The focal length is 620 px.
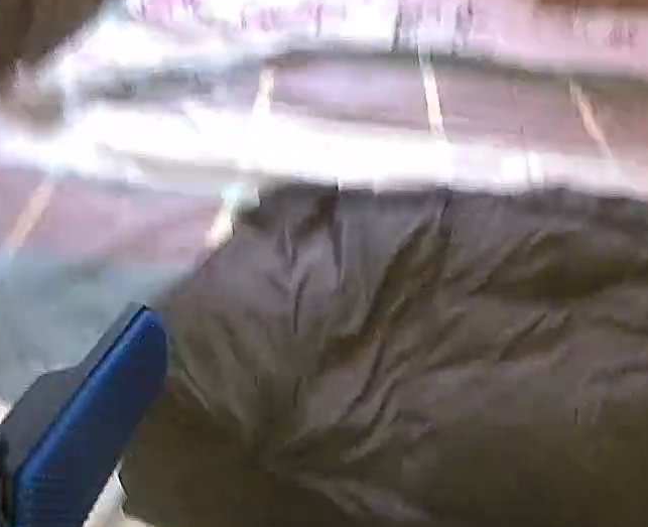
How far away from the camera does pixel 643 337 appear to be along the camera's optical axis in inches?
13.35

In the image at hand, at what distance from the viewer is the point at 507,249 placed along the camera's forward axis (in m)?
0.389

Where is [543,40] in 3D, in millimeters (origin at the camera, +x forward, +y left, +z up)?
(876, -339, 341)

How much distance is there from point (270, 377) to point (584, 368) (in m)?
0.175

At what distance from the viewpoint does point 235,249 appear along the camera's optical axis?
0.419 m

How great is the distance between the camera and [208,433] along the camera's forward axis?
33.9 centimetres

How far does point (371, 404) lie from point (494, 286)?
108 millimetres

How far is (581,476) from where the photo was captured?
0.299m

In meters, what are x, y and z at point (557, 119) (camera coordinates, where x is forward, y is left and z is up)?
(0.714, -0.288, 0.174)

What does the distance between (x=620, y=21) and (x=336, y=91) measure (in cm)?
58.4

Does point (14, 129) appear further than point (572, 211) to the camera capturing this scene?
Yes

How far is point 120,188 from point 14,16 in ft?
3.983

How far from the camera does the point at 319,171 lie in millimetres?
638

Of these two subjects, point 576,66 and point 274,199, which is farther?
point 576,66

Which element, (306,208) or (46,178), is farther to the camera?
(46,178)

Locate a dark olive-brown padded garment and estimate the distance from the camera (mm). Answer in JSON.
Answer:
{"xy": [521, 355], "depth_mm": 343}

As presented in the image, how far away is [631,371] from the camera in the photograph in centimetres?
32.5

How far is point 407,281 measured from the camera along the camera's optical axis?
0.392 m
